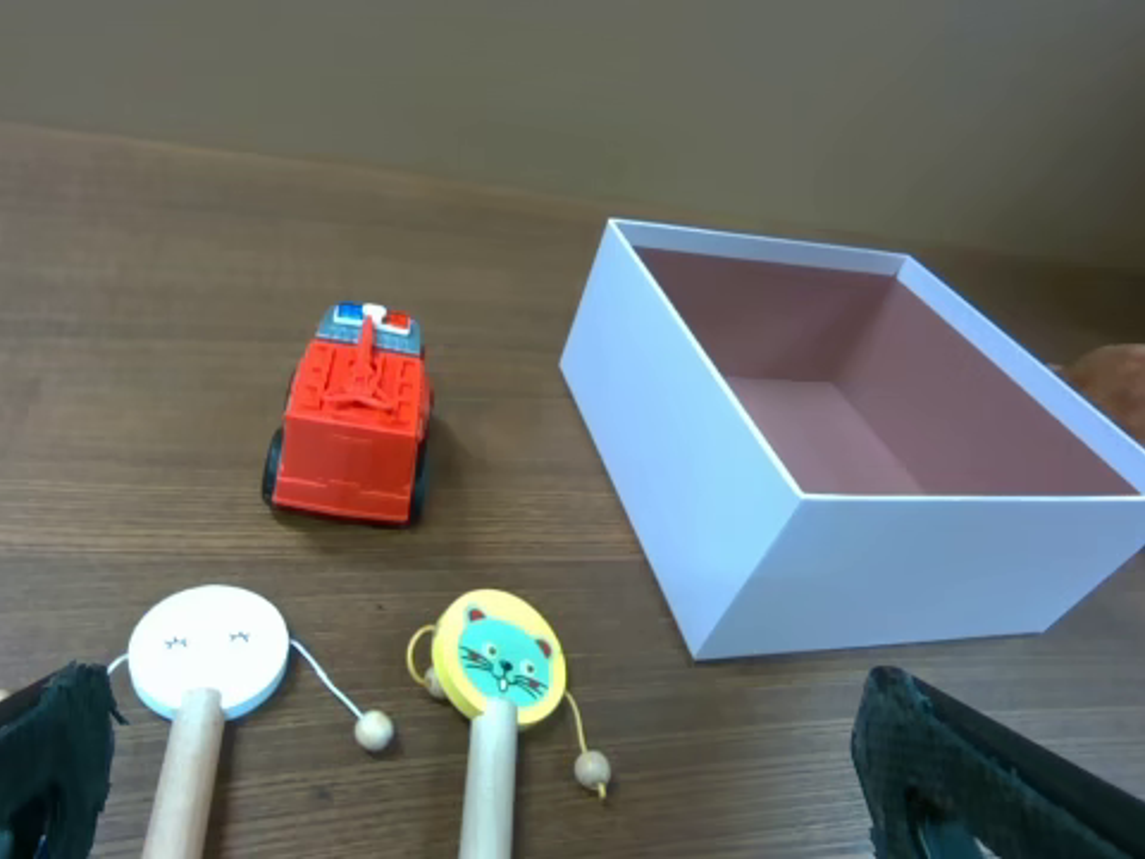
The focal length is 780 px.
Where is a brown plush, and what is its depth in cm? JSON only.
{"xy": [1141, 382], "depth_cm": 41.2}
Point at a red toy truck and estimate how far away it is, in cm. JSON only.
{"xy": [347, 466], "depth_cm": 28.0}
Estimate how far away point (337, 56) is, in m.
0.541
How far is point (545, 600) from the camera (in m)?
0.310
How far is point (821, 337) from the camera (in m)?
0.461
